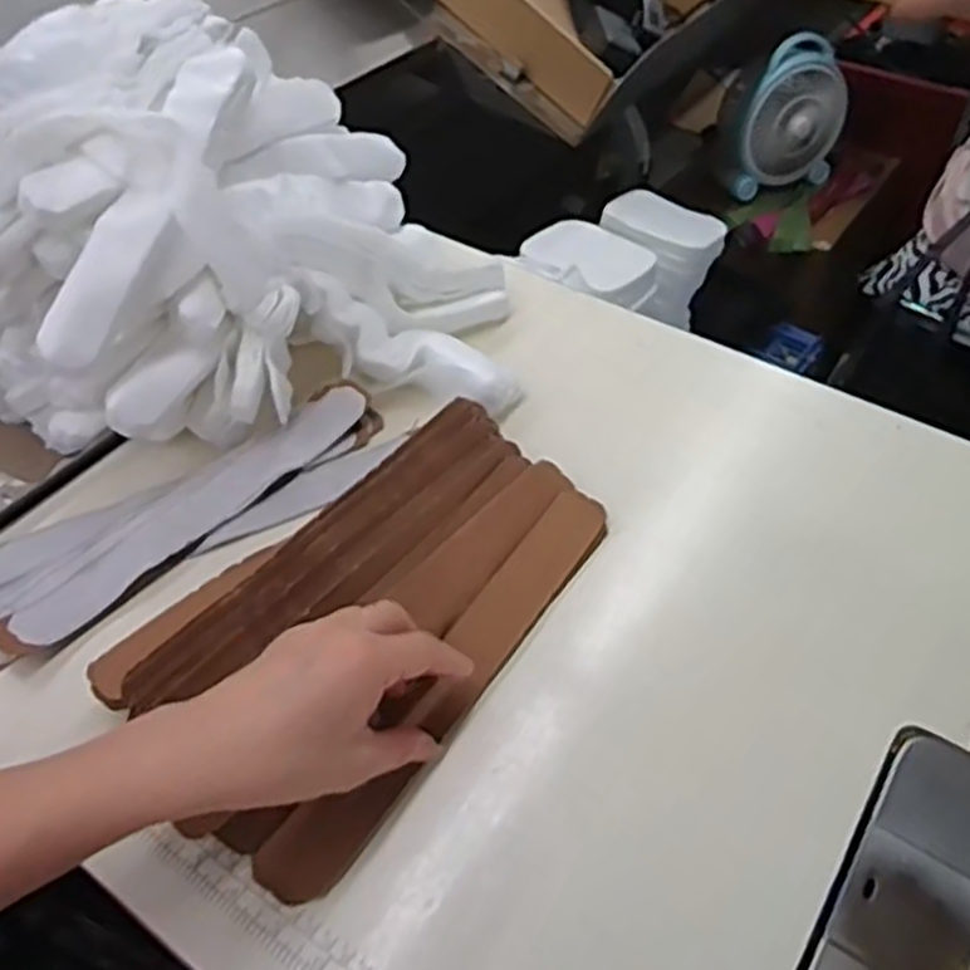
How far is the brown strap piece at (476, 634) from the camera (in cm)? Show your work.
Opposite edges: (602, 507), (275, 894)
Real size ≈ 28.0 cm
Size in pixels = sqrt((602 - 275)^2 + (894 - 507)^2) = 507 px
Focal length ≈ 870 px
Depth = focal length * real size / size in pixels = 870 * 28.0 / 507 = 48.0 cm
